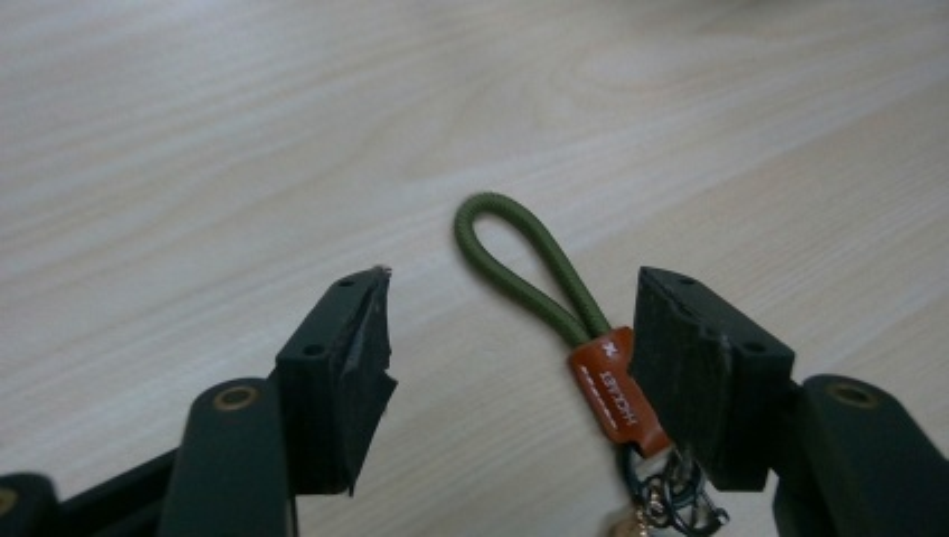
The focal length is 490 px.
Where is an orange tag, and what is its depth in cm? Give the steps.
Location: (609, 392)
Endpoints: (597, 338), (633, 444)
Size in pixels = sqrt((633 - 597)**2 + (444 - 338)**2) = 112 px
Real size ~ 3.4 cm
Depth = focal length * real size / size in pixels = 490 * 3.4 / 112 = 14.9 cm
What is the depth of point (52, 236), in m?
0.155
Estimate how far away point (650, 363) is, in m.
0.094
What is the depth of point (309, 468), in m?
0.071
